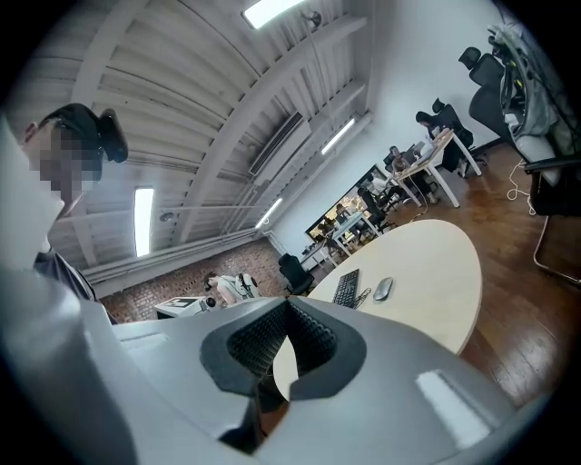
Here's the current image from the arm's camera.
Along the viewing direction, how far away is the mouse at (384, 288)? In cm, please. It's 40.6 cm away.
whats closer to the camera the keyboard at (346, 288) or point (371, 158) That's the keyboard at (346, 288).
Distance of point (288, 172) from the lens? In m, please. Somewhere near 4.099 m.
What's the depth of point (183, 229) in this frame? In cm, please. It's 222.9 cm away.
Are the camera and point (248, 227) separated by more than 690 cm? no
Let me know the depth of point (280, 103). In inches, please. I'd say 71.7 in.
